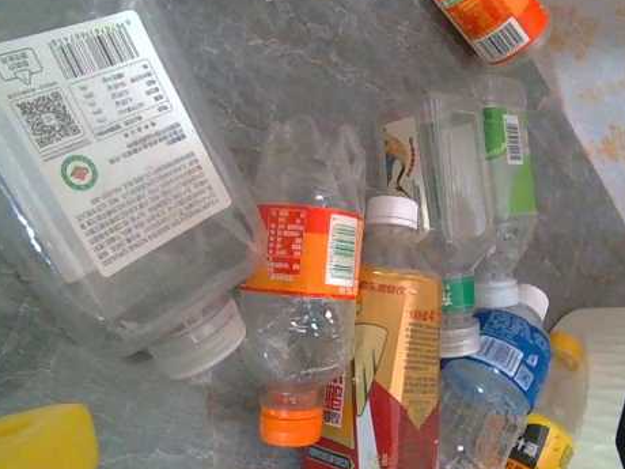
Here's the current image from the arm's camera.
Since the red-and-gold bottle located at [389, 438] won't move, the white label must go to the right in the image to meet it.
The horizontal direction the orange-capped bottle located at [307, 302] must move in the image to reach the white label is left.
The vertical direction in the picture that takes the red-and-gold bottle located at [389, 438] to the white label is up.
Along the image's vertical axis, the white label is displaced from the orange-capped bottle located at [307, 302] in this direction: up.
